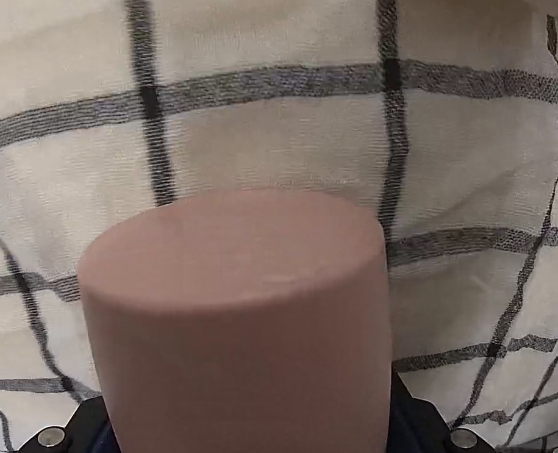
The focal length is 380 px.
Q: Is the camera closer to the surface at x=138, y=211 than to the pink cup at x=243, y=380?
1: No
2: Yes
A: 1
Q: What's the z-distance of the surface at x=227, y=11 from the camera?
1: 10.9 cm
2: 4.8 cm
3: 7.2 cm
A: 3
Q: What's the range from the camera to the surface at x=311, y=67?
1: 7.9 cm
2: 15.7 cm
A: 1
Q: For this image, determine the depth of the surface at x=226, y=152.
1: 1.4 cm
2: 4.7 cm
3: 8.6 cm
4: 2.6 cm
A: 3
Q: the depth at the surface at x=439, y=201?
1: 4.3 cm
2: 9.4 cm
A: 2
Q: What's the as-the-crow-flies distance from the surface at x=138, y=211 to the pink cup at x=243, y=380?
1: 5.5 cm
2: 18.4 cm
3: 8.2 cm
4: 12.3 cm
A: 1
